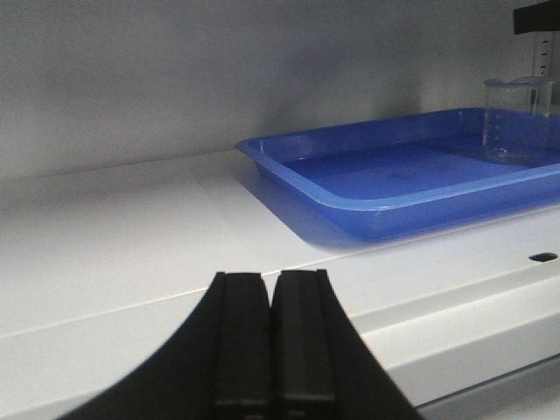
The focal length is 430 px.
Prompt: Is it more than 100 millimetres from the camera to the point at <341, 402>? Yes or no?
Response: No.

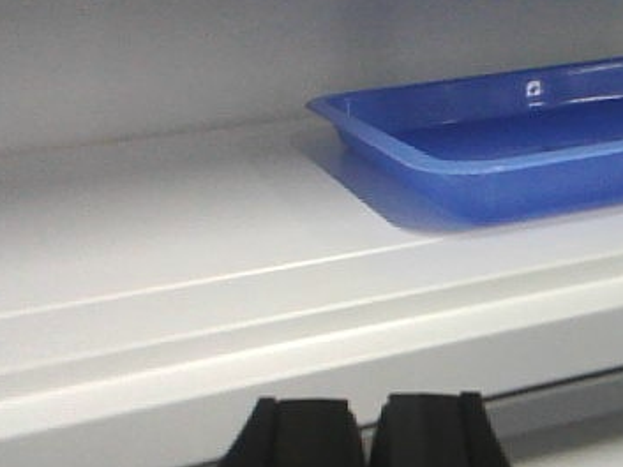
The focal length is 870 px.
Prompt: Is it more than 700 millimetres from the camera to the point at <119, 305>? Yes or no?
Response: No.

